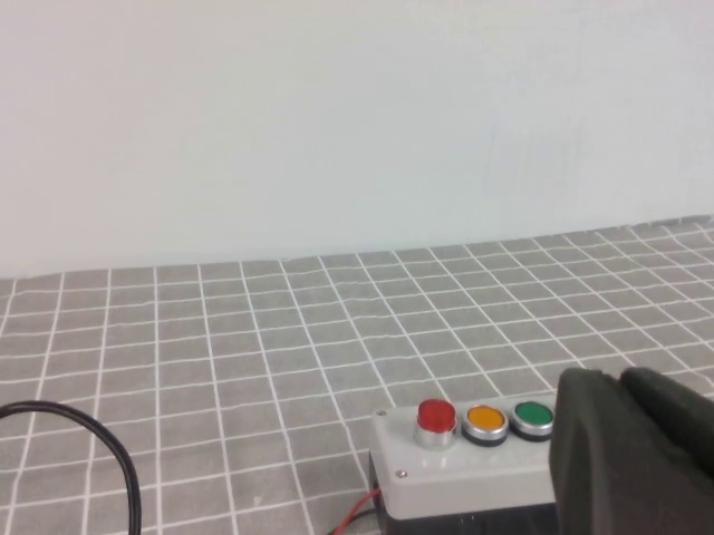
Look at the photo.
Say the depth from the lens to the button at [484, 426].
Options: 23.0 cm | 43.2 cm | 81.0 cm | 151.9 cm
43.2 cm
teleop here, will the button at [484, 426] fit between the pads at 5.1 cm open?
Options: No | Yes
Yes
